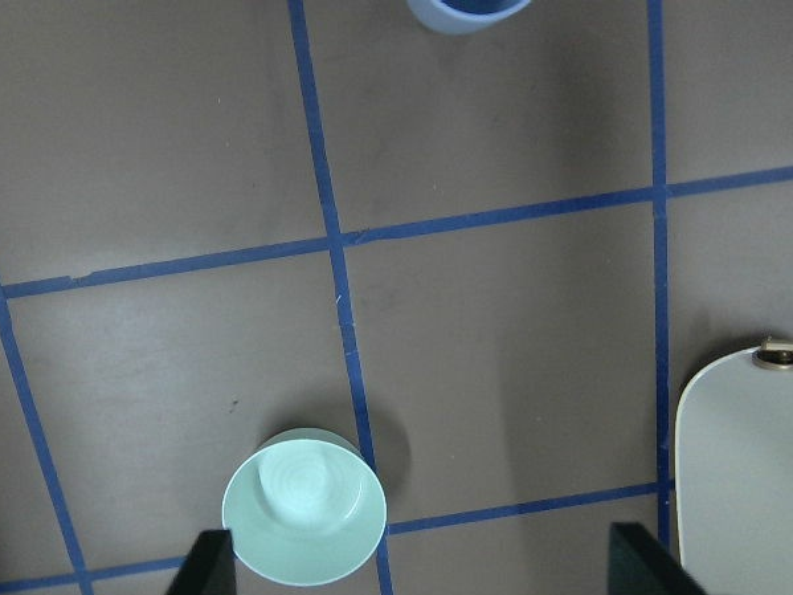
Tell me the sideways distance I'd have to cover to line up with the mint-green bowl located at (303, 502).
A. 3 inches left B. 3 inches right
A
Along the tool's pointing axis, how far past the tip is the mint-green bowl located at (303, 502)?
A. 13 inches B. 21 inches C. 7 inches
A
